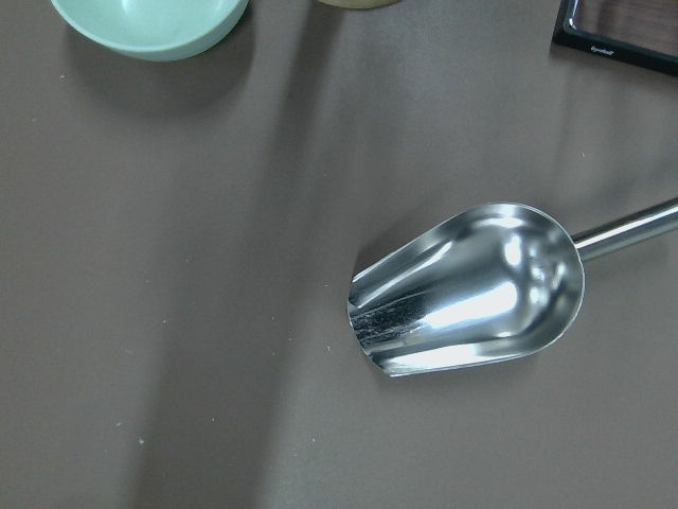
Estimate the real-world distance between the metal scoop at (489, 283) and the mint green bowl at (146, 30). 29.3 centimetres
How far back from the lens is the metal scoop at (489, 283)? 32.1 centimetres
